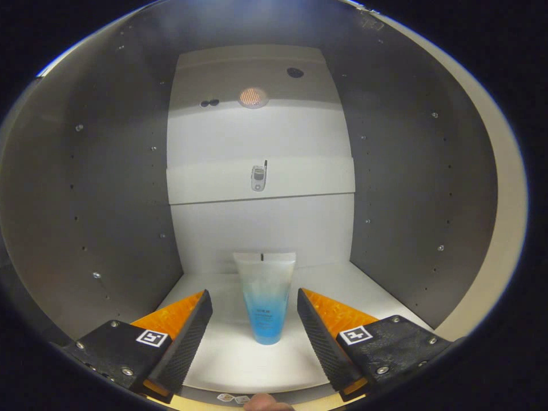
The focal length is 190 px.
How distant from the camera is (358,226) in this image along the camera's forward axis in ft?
1.08

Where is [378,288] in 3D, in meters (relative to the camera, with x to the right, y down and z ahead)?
(0.172, 0.149, 0.239)

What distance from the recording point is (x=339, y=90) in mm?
319

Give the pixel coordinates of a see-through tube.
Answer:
(265, 296)

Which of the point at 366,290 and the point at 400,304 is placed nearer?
the point at 400,304

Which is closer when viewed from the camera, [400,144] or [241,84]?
[400,144]

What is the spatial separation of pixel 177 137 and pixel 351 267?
442mm

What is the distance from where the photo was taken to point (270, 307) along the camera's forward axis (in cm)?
13.4

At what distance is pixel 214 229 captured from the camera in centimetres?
31.8

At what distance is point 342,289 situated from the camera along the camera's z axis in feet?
0.83

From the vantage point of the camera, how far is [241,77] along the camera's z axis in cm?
31.1

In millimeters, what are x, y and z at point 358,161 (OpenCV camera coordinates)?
(159, -94, 316)

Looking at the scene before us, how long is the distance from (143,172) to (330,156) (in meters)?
0.32

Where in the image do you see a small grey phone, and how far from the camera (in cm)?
(258,177), 32.2 cm

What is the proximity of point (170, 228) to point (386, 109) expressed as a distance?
16.71 inches

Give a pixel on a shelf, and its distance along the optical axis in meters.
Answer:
[310, 182], 0.332 meters

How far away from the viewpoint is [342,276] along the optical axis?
0.29m

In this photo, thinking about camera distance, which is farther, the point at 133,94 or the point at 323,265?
the point at 323,265

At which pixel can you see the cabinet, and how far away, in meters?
(116, 188), 0.161 meters

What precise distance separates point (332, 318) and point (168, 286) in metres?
0.28

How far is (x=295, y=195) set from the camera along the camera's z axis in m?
0.33
